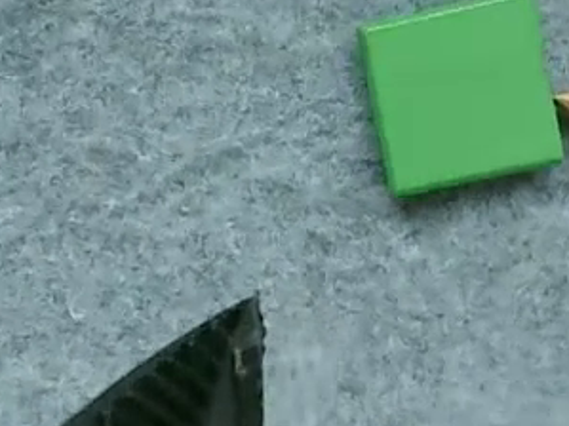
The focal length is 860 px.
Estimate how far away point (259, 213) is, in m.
0.188
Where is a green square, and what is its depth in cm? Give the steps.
Pixel: (455, 75)
Endpoints: (374, 112), (546, 75)
Apparent size = √((546 - 374)² + (112 - 75)²) = 176 px
Real size ≈ 3.4 cm
Depth = focal length × real size / apparent size = 860 × 3.4 / 176 = 16.6 cm
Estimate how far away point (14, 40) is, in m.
0.189
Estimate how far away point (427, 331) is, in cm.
18.7
